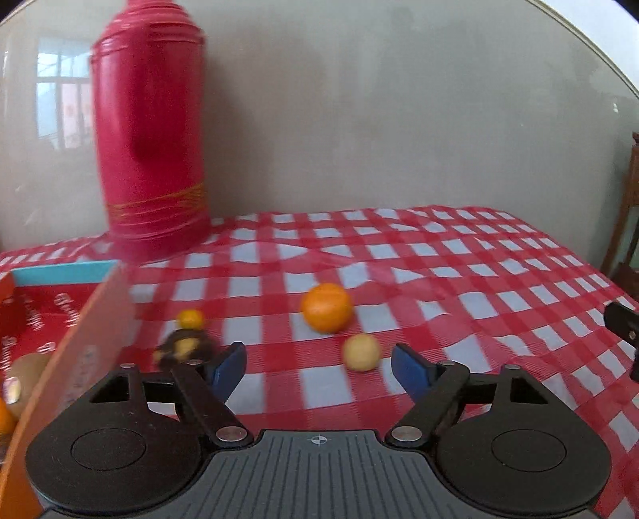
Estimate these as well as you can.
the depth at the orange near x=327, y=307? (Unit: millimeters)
Around 219 millimeters

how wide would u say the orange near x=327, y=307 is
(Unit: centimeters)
Around 4 centimeters

